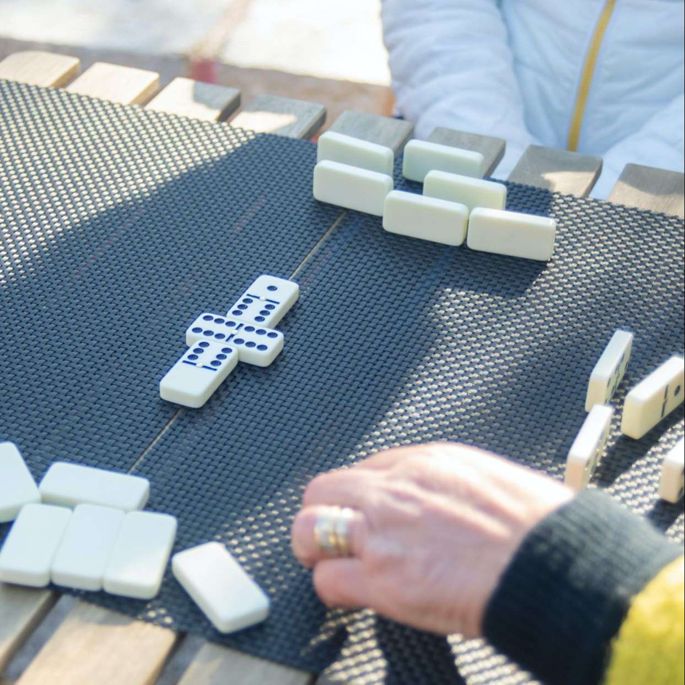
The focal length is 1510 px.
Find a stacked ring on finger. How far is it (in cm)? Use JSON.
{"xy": [333, 530], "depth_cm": 63.5}
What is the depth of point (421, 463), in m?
0.640
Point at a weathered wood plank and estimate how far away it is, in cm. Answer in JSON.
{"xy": [557, 170], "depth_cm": 96.4}
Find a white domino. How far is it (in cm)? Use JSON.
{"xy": [93, 487], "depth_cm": 67.9}
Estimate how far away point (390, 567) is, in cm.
61.9
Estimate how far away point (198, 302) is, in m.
0.798
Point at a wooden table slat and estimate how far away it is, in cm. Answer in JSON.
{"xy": [197, 100], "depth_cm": 101.5}
